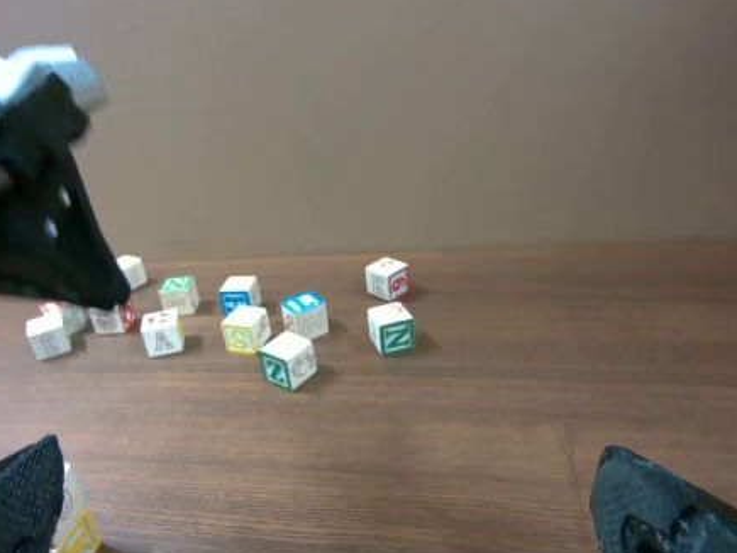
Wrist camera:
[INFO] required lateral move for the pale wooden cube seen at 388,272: right
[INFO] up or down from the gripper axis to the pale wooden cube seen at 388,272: down
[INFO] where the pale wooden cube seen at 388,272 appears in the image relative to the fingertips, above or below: above
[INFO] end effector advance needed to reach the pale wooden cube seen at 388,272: 16 in
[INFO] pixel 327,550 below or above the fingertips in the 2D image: below
